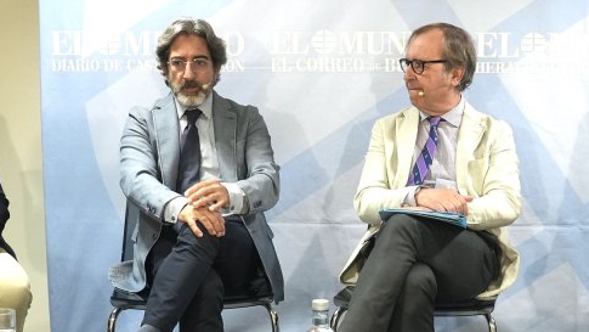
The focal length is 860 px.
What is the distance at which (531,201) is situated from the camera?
3452 mm

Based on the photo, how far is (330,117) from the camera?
3.57 metres

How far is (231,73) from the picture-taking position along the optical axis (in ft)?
11.9

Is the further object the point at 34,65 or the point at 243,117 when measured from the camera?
the point at 34,65

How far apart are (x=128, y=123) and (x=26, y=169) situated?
93cm

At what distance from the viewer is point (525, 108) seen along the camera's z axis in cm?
341

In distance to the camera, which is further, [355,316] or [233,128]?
[233,128]

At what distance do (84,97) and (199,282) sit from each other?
3.91 ft

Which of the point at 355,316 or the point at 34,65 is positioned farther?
the point at 34,65

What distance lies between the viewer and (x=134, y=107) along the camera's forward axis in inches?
134

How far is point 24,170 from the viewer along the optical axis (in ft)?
13.0

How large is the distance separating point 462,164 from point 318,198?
801mm

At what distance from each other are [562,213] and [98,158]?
193 cm

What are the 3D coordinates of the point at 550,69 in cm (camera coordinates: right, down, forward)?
(103, -39, 337)

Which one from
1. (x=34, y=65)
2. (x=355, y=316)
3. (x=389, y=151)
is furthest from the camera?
(x=34, y=65)

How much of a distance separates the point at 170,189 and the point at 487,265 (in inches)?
45.0

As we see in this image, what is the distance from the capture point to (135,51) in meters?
3.67

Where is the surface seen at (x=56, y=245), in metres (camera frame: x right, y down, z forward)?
(-0.98, 0.33, 3.80)

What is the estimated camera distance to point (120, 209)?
3.75 meters

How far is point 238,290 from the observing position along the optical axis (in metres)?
3.06

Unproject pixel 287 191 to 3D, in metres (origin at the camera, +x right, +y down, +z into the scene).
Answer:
(-0.02, 0.11, 3.63)

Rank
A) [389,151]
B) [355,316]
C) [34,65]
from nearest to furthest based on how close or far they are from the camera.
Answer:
[355,316], [389,151], [34,65]

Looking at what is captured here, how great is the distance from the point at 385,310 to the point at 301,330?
106cm
